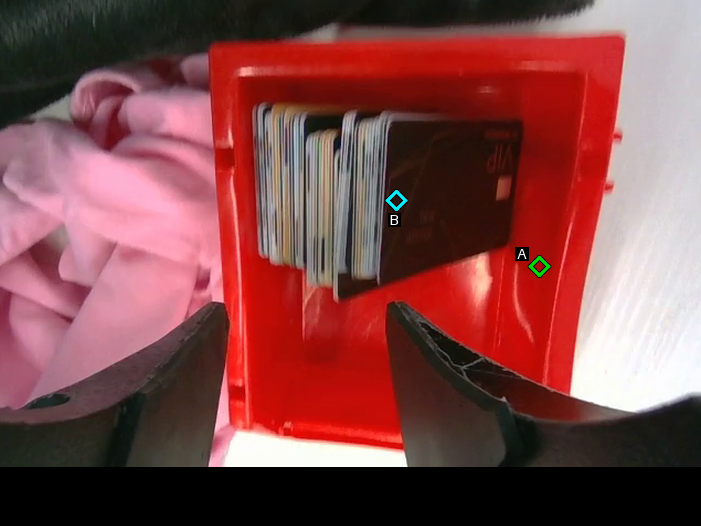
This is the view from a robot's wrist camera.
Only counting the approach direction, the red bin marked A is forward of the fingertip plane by 2.4 cm.
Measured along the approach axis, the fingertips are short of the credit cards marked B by 3.3 cm.
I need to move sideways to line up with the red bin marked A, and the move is 8.4 cm right.
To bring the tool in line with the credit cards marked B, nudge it right.
